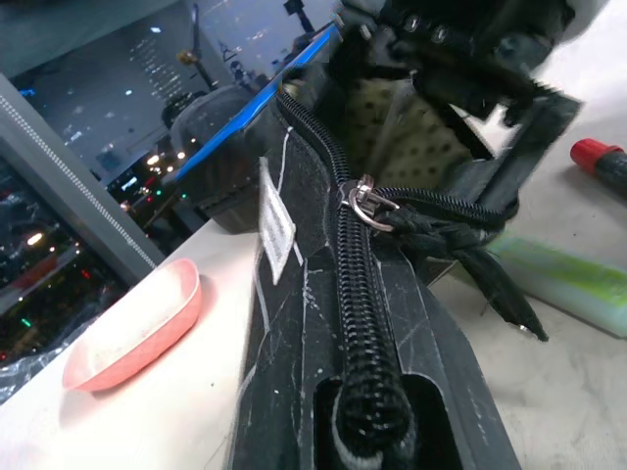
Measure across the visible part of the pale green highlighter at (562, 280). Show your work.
Physical size ≈ 2.5 cm
Edges: (551, 305), (574, 255)
Size in pixels = √((574 - 551)² + (305 - 255)²) = 55 px
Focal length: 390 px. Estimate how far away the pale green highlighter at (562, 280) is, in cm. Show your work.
Depth = focal length · physical size / size in pixels = 390 · 2.5 / 55 = 17.7 cm
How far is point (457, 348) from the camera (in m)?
0.063
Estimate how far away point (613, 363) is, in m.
0.136
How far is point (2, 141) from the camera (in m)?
0.636
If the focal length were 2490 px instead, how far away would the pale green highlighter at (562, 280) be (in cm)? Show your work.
Depth = focal length · physical size / size in pixels = 2490 · 2.5 / 55 = 113.2 cm
